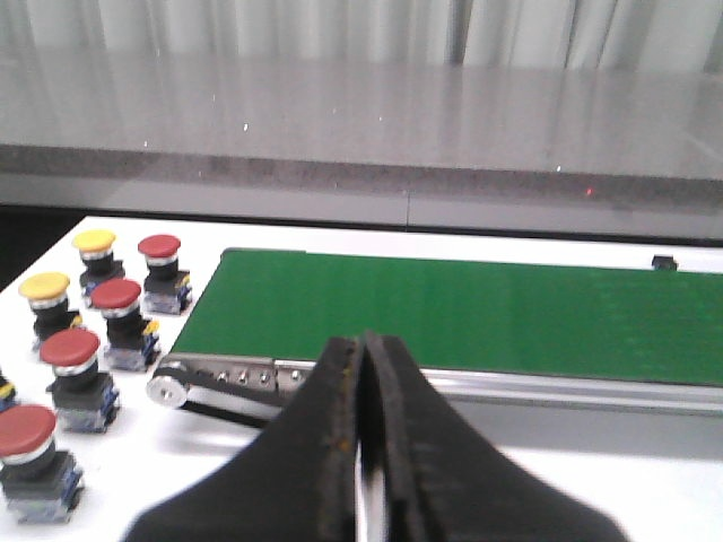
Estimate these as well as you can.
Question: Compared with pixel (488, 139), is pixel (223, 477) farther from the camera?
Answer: no

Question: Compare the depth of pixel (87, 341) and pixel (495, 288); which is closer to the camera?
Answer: pixel (87, 341)

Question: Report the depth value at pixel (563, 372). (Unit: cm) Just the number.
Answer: 37.8

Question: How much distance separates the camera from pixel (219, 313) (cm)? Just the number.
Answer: 42.9

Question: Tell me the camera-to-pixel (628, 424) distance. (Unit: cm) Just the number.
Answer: 43.2

